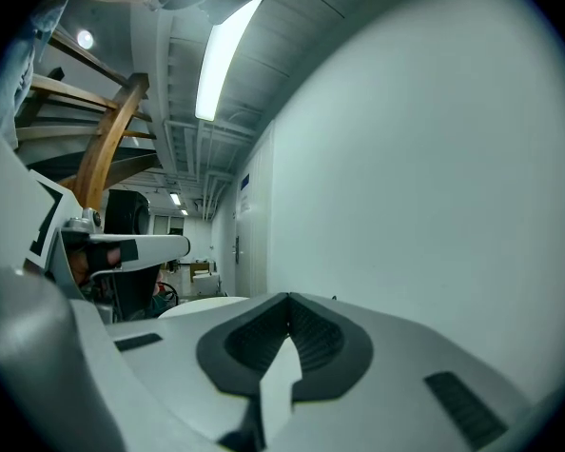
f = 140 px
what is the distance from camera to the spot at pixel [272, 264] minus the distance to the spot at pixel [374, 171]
~50.4 centimetres.

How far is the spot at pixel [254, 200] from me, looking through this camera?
~121.8 centimetres.

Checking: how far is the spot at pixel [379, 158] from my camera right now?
~35.5 centimetres.

